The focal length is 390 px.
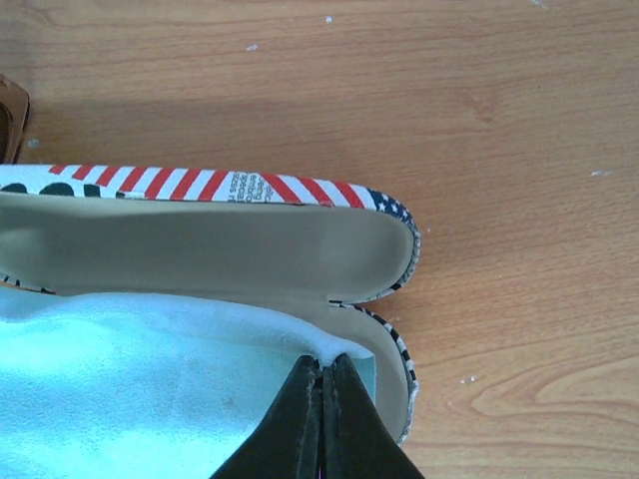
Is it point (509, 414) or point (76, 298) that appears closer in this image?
point (76, 298)

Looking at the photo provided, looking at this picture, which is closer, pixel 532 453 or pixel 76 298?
pixel 76 298

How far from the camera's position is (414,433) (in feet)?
0.514

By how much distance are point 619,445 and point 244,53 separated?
225 mm

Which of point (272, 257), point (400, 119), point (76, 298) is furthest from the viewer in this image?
point (400, 119)

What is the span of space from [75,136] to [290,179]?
0.112 m

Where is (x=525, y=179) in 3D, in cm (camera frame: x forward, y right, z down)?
(16.4, 8.7, -2.5)

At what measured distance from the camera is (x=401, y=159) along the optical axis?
0.165m

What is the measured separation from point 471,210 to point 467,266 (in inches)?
0.94

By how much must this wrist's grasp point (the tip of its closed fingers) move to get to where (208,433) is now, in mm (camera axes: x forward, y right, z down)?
(15, -33, 23)

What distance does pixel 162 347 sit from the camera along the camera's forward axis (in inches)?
4.38

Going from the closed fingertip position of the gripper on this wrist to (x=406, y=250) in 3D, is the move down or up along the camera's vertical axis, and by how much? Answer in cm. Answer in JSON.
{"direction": "up", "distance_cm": 2.8}

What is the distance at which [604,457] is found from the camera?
15.6 cm

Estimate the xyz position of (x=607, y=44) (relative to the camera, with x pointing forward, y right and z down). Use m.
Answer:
(0.168, 0.125, -0.084)

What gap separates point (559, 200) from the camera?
6.43 inches

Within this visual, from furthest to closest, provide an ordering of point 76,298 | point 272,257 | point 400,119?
point 400,119 → point 272,257 → point 76,298

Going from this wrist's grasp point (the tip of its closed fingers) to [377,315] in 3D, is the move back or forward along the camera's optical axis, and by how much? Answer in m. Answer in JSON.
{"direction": "forward", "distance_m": 0.051}

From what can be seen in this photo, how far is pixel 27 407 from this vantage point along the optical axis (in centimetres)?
11.3

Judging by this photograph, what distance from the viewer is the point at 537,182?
16.4 cm

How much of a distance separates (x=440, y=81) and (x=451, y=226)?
0.205 ft

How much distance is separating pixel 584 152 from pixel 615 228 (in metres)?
0.034

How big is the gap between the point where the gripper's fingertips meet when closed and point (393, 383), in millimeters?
47

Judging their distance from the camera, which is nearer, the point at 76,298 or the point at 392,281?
the point at 76,298

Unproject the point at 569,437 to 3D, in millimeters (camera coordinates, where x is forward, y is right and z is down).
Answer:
(157, 102, 81)

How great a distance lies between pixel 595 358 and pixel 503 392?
41 millimetres

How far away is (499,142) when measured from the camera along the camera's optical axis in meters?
0.165

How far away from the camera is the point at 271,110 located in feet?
0.546
